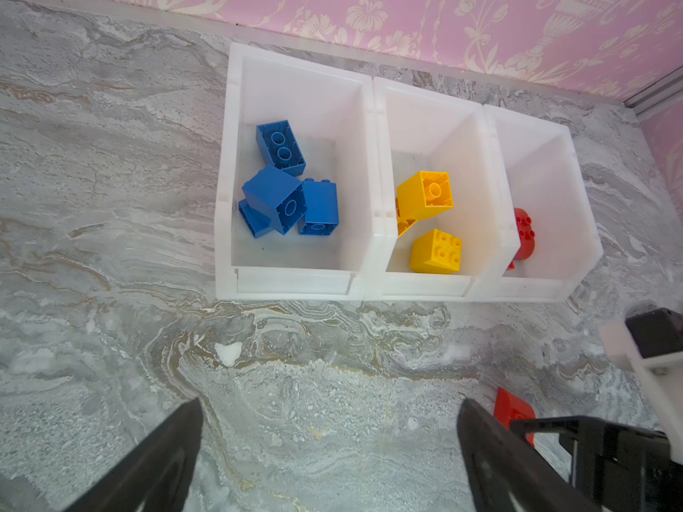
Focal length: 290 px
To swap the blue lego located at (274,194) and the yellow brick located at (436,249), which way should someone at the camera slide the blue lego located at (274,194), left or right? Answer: right
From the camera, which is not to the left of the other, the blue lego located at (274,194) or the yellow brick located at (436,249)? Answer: the yellow brick
